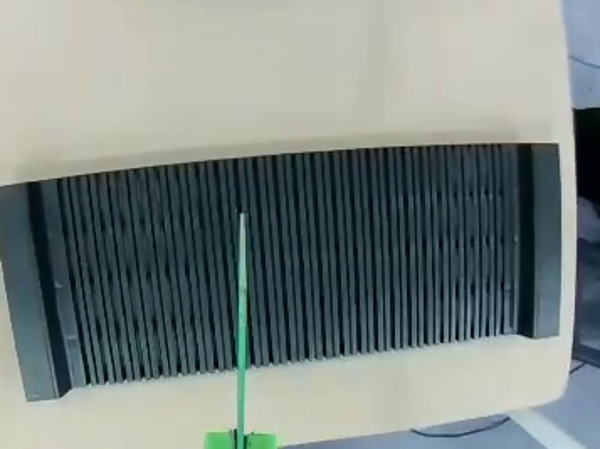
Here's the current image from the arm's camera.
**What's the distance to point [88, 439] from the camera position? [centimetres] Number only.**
49.9

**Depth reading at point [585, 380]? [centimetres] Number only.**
158.8

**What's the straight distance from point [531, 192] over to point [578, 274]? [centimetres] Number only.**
116.9

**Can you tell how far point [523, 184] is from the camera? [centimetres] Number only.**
52.5

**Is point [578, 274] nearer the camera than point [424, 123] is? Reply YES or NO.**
NO

